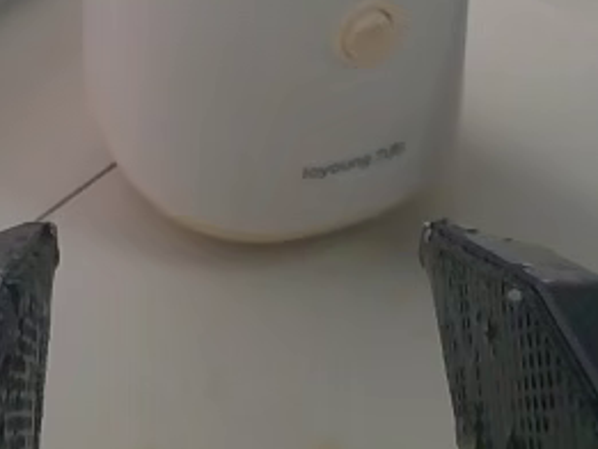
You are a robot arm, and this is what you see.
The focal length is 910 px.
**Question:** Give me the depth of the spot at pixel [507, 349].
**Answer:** It's about 0.085 metres away.

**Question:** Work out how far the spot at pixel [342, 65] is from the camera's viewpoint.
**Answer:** I'd estimate 0.268 metres.

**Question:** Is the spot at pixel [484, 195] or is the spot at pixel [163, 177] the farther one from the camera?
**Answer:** The spot at pixel [484, 195] is further away.

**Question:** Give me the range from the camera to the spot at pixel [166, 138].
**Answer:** 0.288 metres or so.

